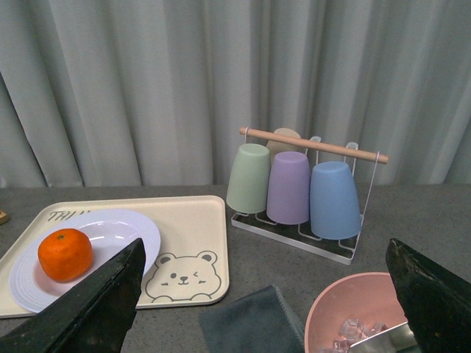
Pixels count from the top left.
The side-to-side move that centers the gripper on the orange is 26 centimeters left.
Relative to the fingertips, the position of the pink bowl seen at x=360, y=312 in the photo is lower.
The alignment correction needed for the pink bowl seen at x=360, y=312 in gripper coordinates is 15 centimeters right and 25 centimeters down.
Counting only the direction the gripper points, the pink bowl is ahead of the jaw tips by 15 centimeters.
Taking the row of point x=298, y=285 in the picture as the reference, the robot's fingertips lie above it.
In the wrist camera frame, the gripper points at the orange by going down.
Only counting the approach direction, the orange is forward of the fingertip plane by 24 centimeters.
